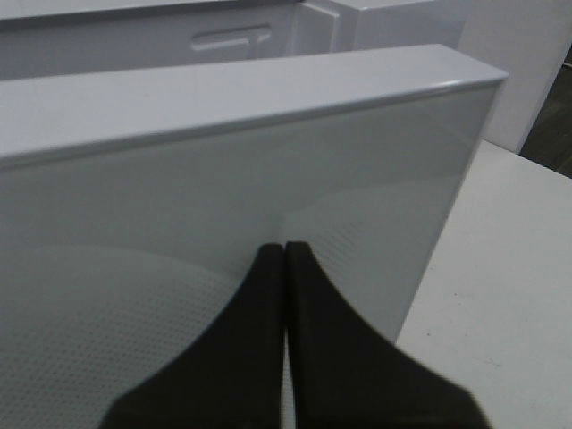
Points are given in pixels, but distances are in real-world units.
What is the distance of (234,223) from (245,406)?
0.062 meters

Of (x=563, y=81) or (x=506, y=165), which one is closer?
(x=506, y=165)

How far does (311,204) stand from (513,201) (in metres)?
0.503

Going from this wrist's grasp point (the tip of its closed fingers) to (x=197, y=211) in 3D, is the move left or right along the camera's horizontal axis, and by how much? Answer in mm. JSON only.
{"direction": "left", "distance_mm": 21}

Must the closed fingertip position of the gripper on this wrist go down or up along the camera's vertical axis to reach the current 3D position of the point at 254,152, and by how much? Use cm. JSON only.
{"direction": "up", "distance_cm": 4.2}

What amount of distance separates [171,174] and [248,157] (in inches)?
0.75

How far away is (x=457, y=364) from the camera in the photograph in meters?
0.345

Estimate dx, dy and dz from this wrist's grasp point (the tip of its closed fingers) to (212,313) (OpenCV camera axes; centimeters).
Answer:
(-2.0, 0.2, 0.4)

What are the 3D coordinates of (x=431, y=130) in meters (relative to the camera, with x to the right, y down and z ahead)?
(0.046, -0.020, 0.139)

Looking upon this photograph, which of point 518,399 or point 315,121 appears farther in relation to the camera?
point 518,399

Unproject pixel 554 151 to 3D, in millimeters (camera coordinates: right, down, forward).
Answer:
(1166, -187, 1921)

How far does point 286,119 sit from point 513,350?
0.348m

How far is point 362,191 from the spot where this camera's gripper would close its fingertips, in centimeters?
4.3

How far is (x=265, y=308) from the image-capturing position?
0.280 ft

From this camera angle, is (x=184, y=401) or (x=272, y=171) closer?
(x=184, y=401)

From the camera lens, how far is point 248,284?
3.74 inches

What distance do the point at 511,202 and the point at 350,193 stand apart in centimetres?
48.6

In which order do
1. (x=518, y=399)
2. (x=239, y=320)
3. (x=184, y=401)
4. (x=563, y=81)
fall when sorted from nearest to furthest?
(x=184, y=401), (x=239, y=320), (x=518, y=399), (x=563, y=81)

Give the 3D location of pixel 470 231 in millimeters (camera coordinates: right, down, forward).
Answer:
(206, 40, 491)

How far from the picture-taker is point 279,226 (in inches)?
4.83

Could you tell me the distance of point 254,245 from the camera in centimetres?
12.1

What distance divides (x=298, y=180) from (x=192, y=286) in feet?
0.129

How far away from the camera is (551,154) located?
1894 millimetres

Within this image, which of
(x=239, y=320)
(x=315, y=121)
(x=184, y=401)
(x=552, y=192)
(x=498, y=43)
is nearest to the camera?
(x=184, y=401)

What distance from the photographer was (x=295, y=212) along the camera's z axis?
0.123 m

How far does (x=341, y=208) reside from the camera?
0.439 feet

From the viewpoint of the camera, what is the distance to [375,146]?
12.8 centimetres
